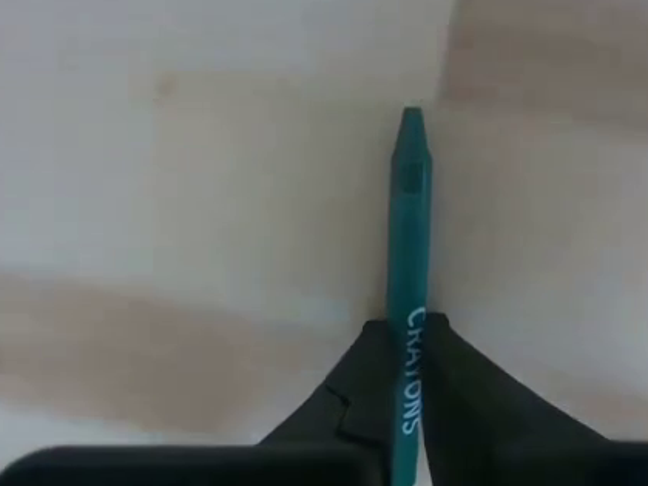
Which one is deeper in the image, the point at (307, 263) or the point at (448, 438)? -> the point at (307, 263)
How far is the point at (97, 118) from me, looking through this camera? -> roughly 3.7 in
Guess how far the point at (222, 45) is from the lens. -> roughly 3.4 in
What's the distance to the point at (173, 131) from the camera position? -> roughly 3.7 in
How far does the point at (332, 380) lie from the point of view of this shot? -> roughly 3.0 in
what depth is the point at (597, 372) at -> roughly 4.1 in
What's the straight distance from the point at (332, 380) over to the point at (307, 263)? -> roughly 1.2 in
need distance the point at (222, 45) to the point at (448, 438) -> roughly 2.9 in
